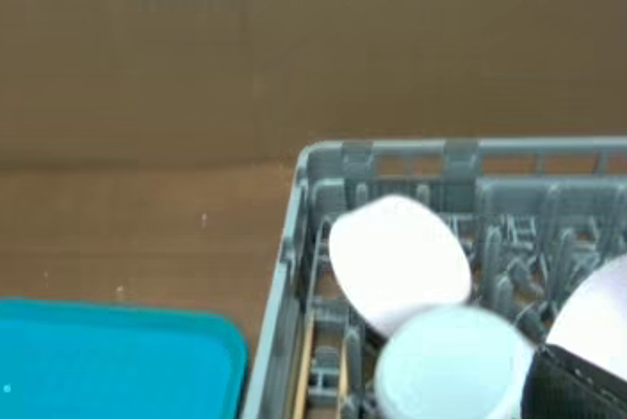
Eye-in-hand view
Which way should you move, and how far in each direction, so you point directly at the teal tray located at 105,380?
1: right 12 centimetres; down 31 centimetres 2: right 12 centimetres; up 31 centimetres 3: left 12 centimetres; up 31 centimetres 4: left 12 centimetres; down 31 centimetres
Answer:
4: left 12 centimetres; down 31 centimetres
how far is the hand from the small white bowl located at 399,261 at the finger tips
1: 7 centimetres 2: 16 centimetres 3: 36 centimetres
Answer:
3: 36 centimetres
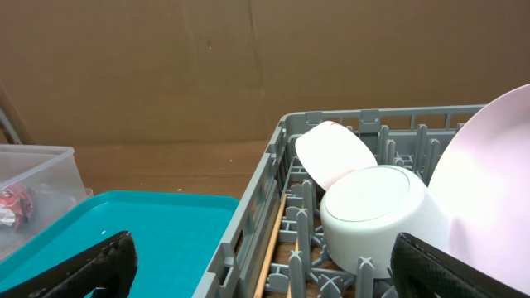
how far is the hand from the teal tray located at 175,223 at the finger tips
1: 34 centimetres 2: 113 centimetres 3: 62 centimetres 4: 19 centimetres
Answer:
1: 34 centimetres
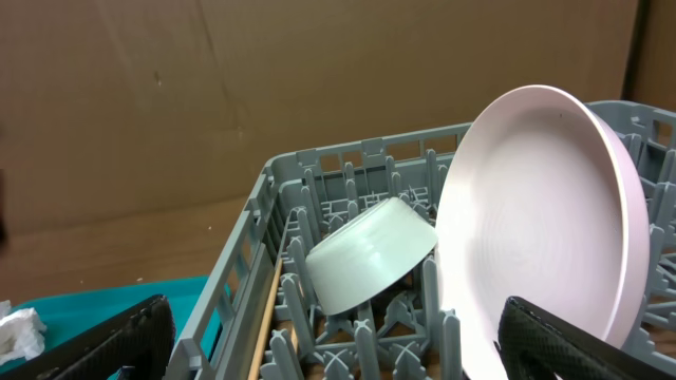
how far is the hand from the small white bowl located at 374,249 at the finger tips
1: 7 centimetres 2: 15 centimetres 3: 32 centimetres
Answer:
2: 15 centimetres
